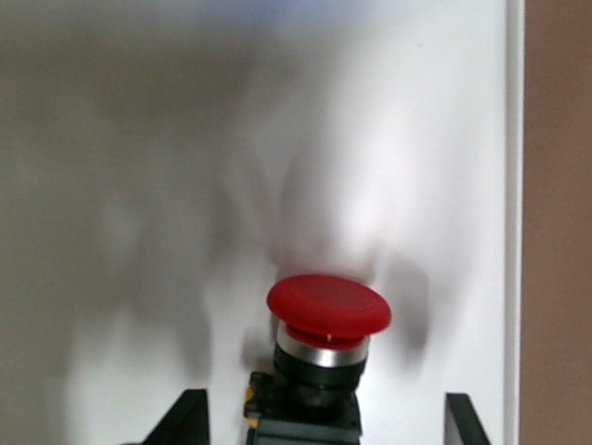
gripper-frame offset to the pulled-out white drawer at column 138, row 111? Left: 6.1 centimetres, up: 9.8 centimetres and forward: 0.9 centimetres.
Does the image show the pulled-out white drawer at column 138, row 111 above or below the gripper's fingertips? Above.
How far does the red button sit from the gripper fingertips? 4.0 centimetres.
